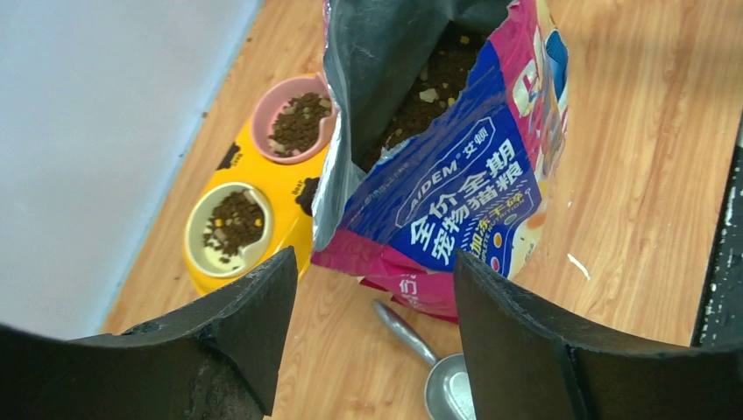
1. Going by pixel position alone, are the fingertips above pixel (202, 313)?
yes
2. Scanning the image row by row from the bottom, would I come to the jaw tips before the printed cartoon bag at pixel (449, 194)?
yes
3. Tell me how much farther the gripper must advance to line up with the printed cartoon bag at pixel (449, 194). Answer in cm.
roughly 6 cm
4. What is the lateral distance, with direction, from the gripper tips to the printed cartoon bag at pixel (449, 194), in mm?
41 mm to the right
